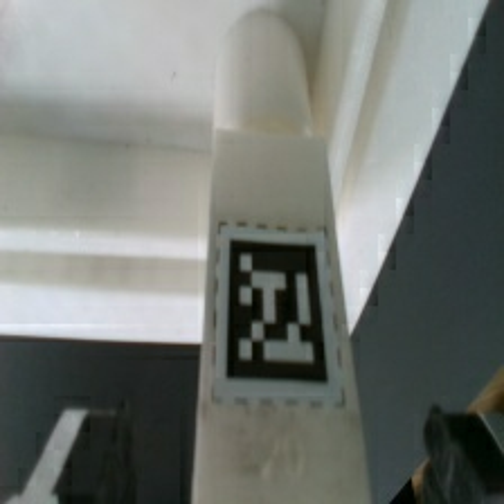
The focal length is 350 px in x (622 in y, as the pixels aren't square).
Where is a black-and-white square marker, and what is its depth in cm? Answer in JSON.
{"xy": [275, 329], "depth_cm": 7.5}
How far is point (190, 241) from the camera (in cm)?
12.6
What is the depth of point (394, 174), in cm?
11.6
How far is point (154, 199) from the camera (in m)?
0.129
